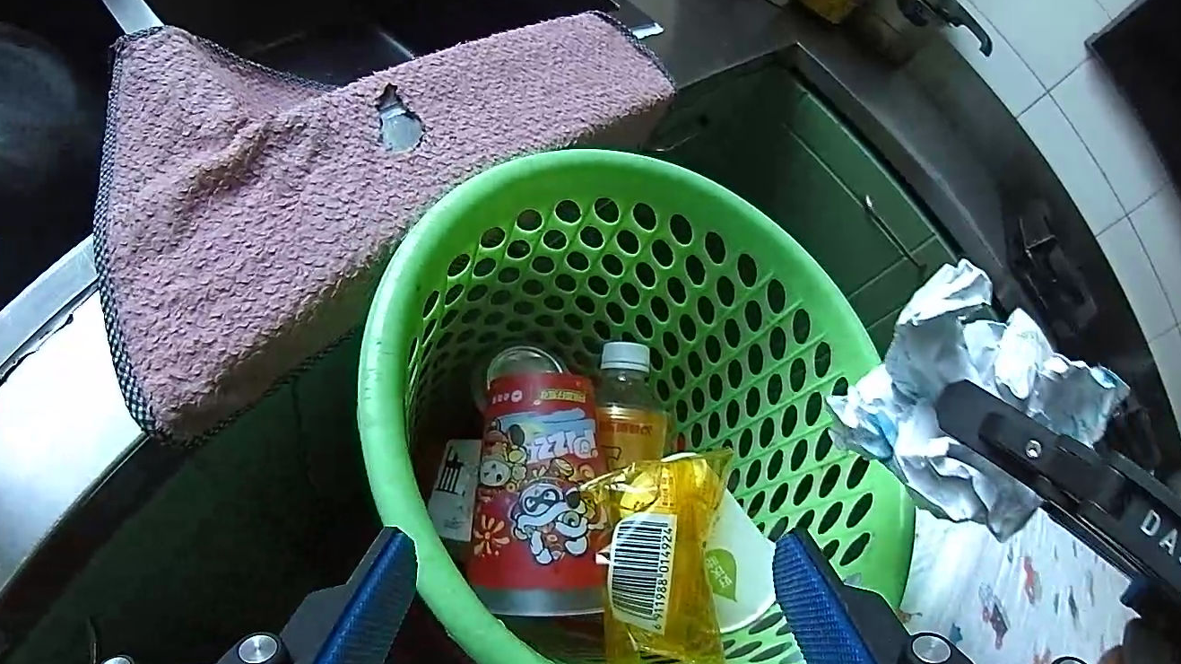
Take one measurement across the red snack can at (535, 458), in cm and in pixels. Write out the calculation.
Actual span ≈ 11.7 cm
Edges: (535, 371), (535, 615)
Apparent span = 615 − 371 = 244 px
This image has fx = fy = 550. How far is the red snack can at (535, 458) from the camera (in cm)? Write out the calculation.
Distance = focal length × actual span / apparent span = 550 × 11.7 / 244 = 26.4 cm
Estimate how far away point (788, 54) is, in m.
0.592
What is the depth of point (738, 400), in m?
0.361
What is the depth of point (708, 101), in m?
0.514
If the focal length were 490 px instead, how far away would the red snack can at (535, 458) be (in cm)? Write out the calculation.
Distance = focal length × actual span / apparent span = 490 × 11.7 / 244 = 23.5 cm
